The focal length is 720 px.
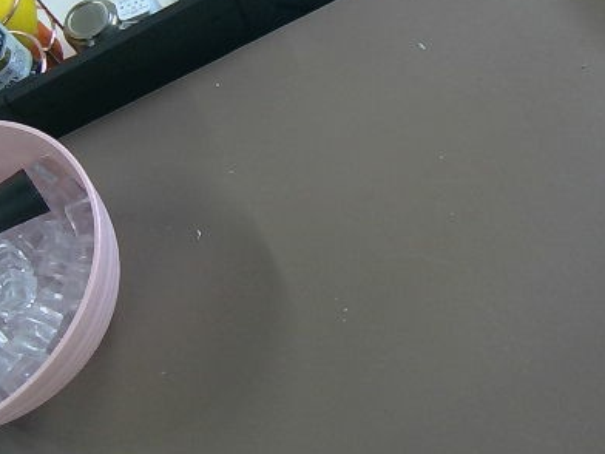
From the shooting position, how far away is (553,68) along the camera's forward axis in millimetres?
508

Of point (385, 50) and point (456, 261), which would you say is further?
point (385, 50)

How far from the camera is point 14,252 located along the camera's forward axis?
0.476 m

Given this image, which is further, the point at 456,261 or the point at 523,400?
the point at 456,261

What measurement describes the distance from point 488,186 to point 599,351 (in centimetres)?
13.1

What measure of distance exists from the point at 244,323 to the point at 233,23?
236 millimetres

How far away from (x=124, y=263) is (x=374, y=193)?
187 millimetres

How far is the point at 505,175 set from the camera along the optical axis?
1.602ft

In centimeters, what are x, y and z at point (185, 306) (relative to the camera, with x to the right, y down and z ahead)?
(-8.0, 5.5, 50.8)

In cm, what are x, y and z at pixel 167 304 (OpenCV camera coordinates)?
(-9.4, 5.4, 51.1)

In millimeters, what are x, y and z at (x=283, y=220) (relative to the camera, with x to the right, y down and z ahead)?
(-14, -5, 514)

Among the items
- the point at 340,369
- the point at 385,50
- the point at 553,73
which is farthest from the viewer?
the point at 385,50

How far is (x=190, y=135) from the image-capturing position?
557 millimetres

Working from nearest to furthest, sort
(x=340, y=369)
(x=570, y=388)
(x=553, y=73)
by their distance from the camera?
1. (x=570, y=388)
2. (x=340, y=369)
3. (x=553, y=73)

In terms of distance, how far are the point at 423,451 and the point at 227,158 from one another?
9.92 inches

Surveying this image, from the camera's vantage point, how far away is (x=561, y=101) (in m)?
0.498

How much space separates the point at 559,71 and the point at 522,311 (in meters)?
0.181

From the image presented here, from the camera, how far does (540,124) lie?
0.496m

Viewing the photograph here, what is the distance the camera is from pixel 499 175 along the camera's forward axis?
0.489 m

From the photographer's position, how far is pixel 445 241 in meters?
0.481

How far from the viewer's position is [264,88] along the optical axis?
557 millimetres

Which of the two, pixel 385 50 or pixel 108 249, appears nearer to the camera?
pixel 108 249

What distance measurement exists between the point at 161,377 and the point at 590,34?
39.1 centimetres
